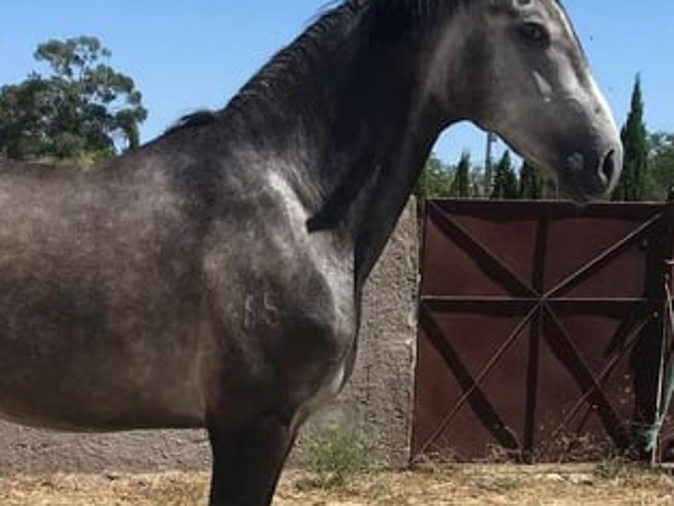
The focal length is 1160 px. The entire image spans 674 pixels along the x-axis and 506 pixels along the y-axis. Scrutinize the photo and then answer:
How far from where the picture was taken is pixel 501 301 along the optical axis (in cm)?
948

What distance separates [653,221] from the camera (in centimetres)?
989

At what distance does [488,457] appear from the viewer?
943cm

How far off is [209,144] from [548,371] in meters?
6.48

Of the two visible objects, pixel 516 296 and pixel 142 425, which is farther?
pixel 516 296

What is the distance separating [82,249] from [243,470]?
82cm

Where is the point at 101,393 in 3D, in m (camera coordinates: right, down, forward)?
(-0.71, 0.42, 3.44)

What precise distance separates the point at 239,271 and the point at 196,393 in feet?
1.30

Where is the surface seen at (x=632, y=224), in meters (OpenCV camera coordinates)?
(2.37, -0.24, 9.85)

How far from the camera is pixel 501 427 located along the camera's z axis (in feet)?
31.2

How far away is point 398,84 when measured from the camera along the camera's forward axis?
3.74m

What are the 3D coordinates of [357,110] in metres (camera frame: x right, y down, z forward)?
(0.06, -0.45, 3.72)

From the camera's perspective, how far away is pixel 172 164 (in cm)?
362

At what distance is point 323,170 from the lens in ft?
12.0

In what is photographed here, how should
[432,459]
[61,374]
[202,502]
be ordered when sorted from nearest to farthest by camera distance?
[61,374]
[202,502]
[432,459]

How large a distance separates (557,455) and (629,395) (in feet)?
2.57

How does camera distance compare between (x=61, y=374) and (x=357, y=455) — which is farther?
(x=357, y=455)

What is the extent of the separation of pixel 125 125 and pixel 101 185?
144ft

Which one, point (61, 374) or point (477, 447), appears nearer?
point (61, 374)

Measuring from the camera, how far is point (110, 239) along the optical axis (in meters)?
3.45

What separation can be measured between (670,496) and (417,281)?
234 cm

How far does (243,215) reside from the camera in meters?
3.51

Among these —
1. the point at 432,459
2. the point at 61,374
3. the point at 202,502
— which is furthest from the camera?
the point at 432,459
